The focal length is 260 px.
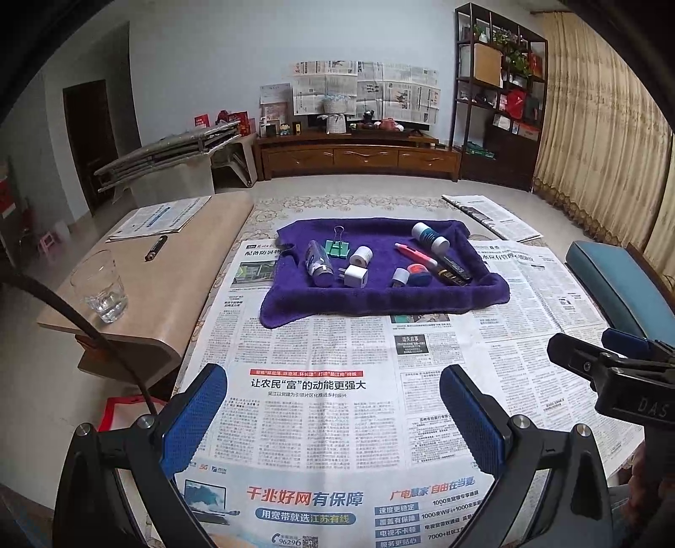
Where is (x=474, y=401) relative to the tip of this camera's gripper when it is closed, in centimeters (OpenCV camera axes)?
(5.2, 0.4, -5.2)

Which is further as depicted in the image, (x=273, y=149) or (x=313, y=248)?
(x=273, y=149)

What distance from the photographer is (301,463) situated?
215 millimetres

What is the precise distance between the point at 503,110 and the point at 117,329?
2.960 meters

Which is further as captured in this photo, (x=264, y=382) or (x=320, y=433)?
(x=264, y=382)

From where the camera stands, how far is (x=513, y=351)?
29.8 cm

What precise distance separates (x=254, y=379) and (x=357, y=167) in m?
2.150

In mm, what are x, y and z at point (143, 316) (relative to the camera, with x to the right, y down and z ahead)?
(-274, 33, 301)

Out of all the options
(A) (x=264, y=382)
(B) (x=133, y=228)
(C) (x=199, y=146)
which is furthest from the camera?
(C) (x=199, y=146)

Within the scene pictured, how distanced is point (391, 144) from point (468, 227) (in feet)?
5.915

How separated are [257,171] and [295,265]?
2.013 metres

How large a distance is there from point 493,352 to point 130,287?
0.575 metres

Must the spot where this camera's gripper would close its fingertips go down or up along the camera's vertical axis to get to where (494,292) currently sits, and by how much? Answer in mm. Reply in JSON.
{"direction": "up", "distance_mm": 37}

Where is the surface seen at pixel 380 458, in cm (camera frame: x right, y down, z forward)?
(4.7, 16.4, 21.7)

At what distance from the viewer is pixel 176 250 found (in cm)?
42.4

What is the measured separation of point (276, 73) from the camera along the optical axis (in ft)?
5.699

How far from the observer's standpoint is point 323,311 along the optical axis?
14.18 inches

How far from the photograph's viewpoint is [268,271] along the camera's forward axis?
17.22 inches

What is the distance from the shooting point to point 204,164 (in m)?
1.336

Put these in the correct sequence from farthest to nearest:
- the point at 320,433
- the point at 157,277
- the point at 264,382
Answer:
the point at 157,277 → the point at 264,382 → the point at 320,433

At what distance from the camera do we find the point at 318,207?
0.627 meters

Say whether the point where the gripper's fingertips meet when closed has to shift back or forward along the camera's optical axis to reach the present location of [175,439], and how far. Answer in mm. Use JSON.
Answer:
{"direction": "back", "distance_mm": 68}

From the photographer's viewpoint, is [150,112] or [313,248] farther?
[150,112]

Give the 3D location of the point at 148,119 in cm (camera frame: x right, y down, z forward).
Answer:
(-201.2, -189.4, 180.0)

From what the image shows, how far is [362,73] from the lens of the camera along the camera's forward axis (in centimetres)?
157.8

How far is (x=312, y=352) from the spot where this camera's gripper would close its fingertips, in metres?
0.191

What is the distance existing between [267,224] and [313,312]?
308mm
